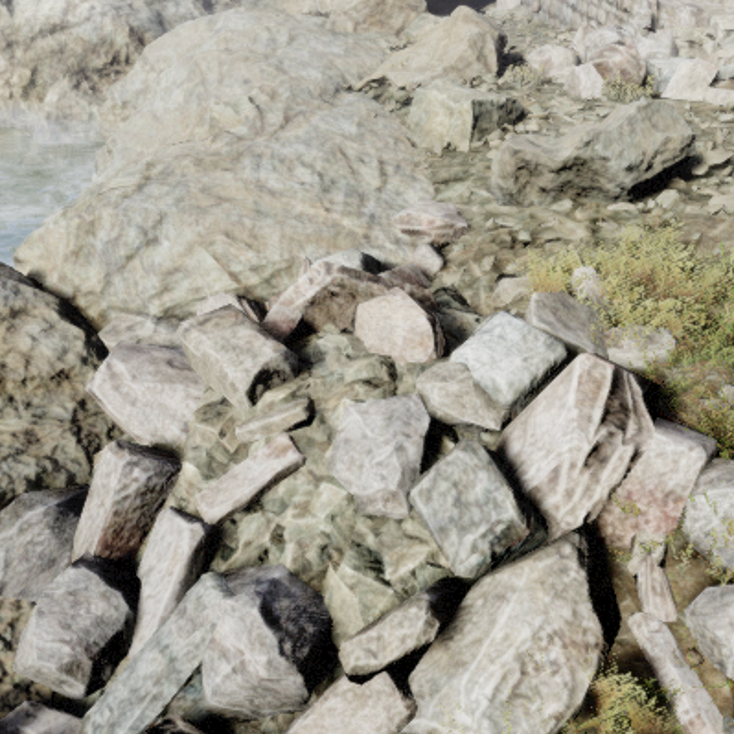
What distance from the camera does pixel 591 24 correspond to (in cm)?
791

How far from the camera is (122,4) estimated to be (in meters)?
9.76

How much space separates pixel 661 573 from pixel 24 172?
433 inches

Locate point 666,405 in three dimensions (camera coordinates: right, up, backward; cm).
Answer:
(134, -17, -246)

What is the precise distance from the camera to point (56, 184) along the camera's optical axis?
9979mm

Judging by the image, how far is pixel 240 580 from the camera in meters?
2.35

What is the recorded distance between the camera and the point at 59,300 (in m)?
4.08

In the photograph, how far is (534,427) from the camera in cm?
225

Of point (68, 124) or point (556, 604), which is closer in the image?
point (556, 604)

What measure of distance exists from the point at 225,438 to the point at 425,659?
1.43m

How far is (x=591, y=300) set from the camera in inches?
121

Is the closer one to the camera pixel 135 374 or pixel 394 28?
pixel 135 374

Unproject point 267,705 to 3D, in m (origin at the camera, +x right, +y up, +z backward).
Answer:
(-0.35, -1.22, -2.09)

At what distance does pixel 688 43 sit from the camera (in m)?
6.14

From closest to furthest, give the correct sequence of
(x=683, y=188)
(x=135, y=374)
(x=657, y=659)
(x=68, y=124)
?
1. (x=657, y=659)
2. (x=135, y=374)
3. (x=683, y=188)
4. (x=68, y=124)

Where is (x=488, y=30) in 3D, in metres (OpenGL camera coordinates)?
(1.34, 3.58, -6.48)

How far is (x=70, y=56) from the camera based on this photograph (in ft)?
31.6

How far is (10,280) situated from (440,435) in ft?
9.70

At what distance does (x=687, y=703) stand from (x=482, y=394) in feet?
4.55

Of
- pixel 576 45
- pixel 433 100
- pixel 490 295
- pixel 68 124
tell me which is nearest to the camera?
pixel 490 295

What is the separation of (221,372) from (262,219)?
1623 millimetres

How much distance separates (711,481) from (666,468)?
16 centimetres

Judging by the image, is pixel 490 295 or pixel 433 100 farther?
pixel 433 100
